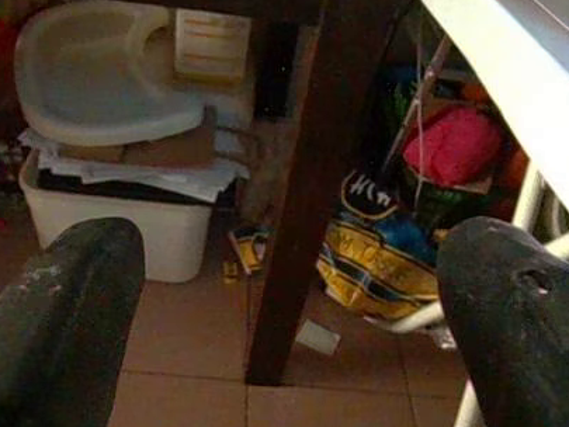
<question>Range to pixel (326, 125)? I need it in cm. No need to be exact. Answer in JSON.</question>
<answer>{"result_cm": 57}</answer>
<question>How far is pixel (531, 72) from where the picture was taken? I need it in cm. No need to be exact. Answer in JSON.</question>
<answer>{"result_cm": 29}</answer>
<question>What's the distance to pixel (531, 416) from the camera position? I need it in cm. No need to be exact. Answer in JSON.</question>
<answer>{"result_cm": 7}</answer>
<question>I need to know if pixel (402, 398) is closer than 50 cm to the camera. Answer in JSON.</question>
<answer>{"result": false}</answer>
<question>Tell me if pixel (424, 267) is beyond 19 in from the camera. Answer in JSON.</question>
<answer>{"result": true}</answer>
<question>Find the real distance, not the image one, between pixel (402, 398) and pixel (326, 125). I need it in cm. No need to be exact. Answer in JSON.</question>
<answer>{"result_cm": 54}</answer>
